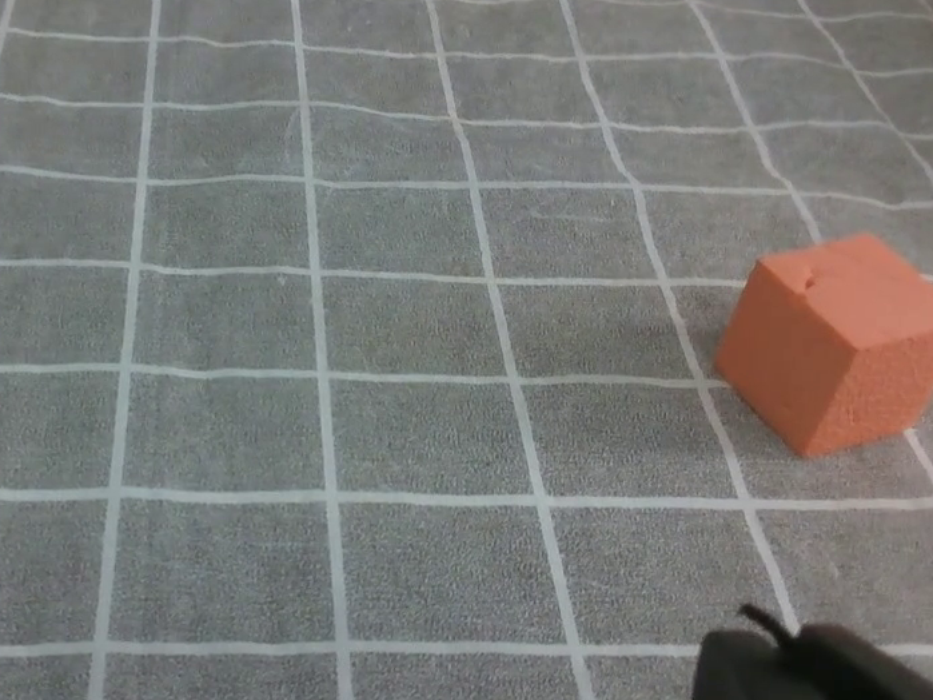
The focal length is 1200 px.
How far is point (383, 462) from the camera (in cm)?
27.6
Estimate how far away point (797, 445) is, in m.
0.288
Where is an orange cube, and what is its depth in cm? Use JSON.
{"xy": [841, 341], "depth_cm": 26.6}
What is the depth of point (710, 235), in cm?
35.2
